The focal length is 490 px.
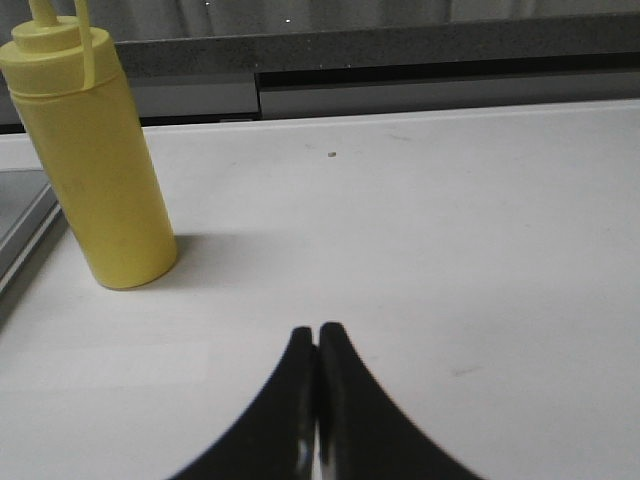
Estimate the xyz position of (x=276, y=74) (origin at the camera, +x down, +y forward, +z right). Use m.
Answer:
(-0.175, 0.561, -0.046)

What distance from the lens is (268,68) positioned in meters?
0.528

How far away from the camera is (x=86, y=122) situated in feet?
0.914

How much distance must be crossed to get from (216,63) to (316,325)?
0.336 meters

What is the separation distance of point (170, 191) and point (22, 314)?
166 millimetres

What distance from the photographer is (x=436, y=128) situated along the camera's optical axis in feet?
1.735

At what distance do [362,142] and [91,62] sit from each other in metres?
0.304

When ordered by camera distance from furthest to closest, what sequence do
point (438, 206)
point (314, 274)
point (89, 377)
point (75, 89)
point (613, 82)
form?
1. point (613, 82)
2. point (438, 206)
3. point (314, 274)
4. point (89, 377)
5. point (75, 89)

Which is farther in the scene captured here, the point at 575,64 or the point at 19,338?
the point at 575,64

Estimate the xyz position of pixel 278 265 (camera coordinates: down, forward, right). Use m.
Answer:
(0.027, 0.365, -0.028)

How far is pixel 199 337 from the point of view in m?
0.313

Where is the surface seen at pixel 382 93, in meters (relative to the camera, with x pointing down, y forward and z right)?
(-0.154, 0.562, 0.075)

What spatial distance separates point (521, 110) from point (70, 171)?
1.513 feet

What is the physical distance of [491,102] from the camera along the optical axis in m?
0.565

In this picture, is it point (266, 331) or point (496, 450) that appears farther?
point (266, 331)

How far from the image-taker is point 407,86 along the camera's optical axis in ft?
1.825

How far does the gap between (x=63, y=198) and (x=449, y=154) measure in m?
0.340

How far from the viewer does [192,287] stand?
0.351 m

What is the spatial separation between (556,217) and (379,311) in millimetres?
174

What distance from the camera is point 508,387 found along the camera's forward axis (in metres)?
0.270

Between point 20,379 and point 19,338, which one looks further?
point 19,338

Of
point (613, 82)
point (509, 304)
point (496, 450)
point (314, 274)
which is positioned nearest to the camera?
point (496, 450)

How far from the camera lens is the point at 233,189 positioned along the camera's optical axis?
1.501 feet
